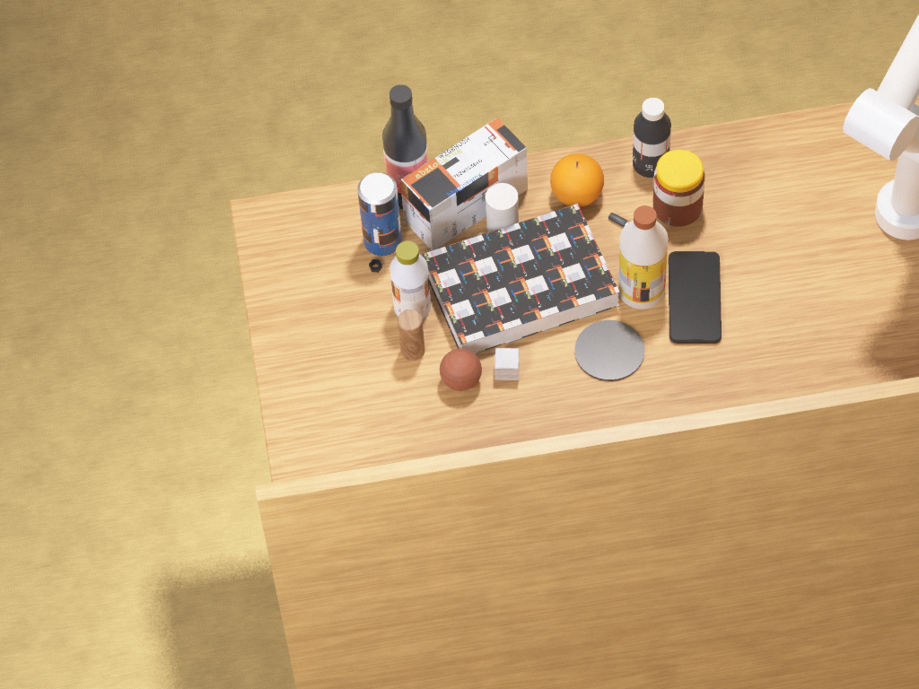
Give the depth of the cylinder at x=411, y=335 relative to the camera. Report lengths in m. 3.6 m
Range to pixel x=817, y=196 in m? 3.7 m
Estimate how far from the lens the jar at x=678, y=187 is. Report lengths in m. 3.6 m
Between the jar at x=678, y=187 and the ball at x=460, y=370, what's the distance in m? 0.4 m
Of pixel x=355, y=167 and the ball at x=460, y=370, which lies nearer to the camera? the ball at x=460, y=370
